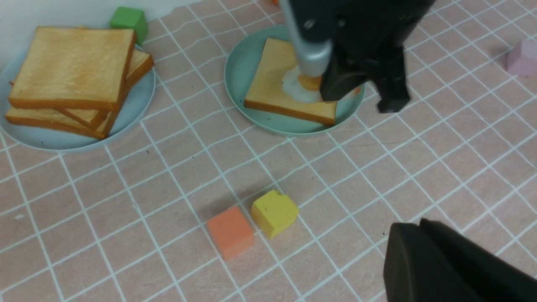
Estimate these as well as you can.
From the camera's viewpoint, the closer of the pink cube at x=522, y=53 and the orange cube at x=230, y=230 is the orange cube.
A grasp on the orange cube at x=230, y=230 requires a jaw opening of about 0.04 m.
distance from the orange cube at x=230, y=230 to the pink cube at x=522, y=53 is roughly 0.50 m
